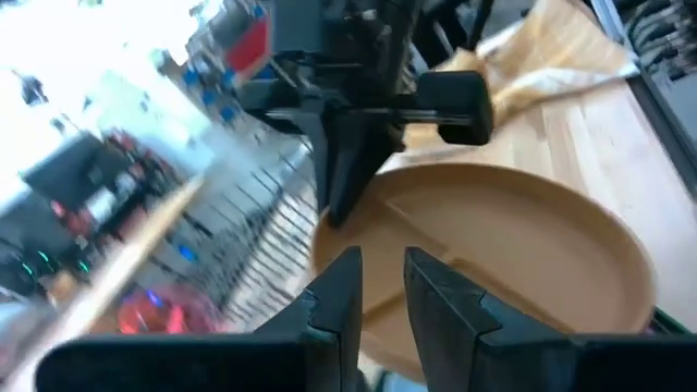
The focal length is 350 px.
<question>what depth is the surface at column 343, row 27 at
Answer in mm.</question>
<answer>191 mm</answer>
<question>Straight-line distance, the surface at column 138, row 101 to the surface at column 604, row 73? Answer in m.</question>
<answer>4.703 m</answer>
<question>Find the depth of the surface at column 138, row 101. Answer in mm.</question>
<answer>4087 mm</answer>
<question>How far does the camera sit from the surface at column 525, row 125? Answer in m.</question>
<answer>0.496 m</answer>
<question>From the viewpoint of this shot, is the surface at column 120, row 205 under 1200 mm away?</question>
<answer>nope</answer>
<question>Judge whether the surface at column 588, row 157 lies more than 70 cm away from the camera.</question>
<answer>nope</answer>
